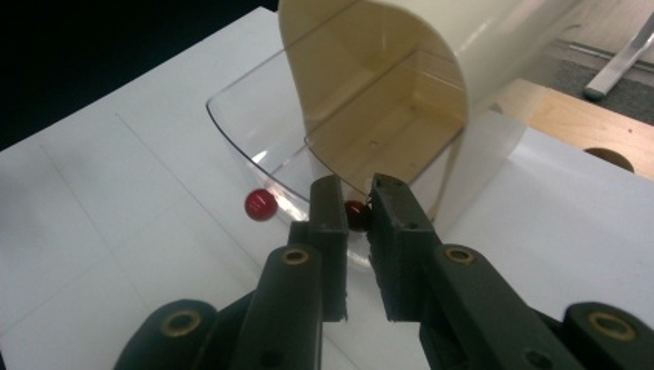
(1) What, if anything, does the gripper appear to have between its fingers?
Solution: A small, shiny red ball is visible between the gripper's fingertips.
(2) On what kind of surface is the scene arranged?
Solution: A white, lightly creased tabletop covering.
(3) Depth of the point located at <259, 204> from the viewer (mm)?
Solution: 169 mm
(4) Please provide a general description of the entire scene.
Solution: A dark two-fingered gripper reaches over a white surface toward a cream-coloured, hollow object with a transparent, tray-like part at its open end. One small, shiny red ball rests beside the transparent part, and another is visible between the gripper's fingertips. A wooden surface and a grey floor area appear in the upper right.
(5) Report the depth value at the point at <67, 108>. Answer in mm.
Solution: 478 mm
(6) I'd like the distance from the camera to the point at <335, 79>. Answer in mm.
Solution: 256 mm
